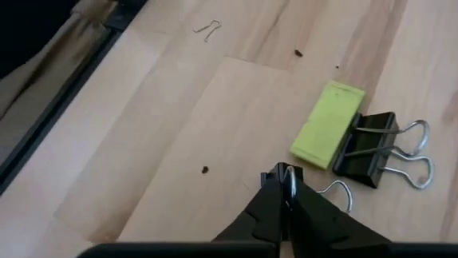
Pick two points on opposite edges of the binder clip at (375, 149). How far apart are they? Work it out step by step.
True size ≈ 3.8 cm
Edges: (339, 149), (421, 150)
Size in pixels = √((421 - 339)² + (150 - 149)²) = 82 px
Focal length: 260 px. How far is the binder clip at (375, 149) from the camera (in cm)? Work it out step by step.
Depth = focal length · true size / size in pixels = 260 · 3.8 / 82 = 12.0 cm
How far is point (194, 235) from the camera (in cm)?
13.0
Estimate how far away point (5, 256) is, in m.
0.147
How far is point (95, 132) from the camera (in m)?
0.167
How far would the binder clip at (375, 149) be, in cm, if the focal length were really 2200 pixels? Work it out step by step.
Depth = focal length · true size / size in pixels = 2200 · 3.8 / 82 = 102.0 cm
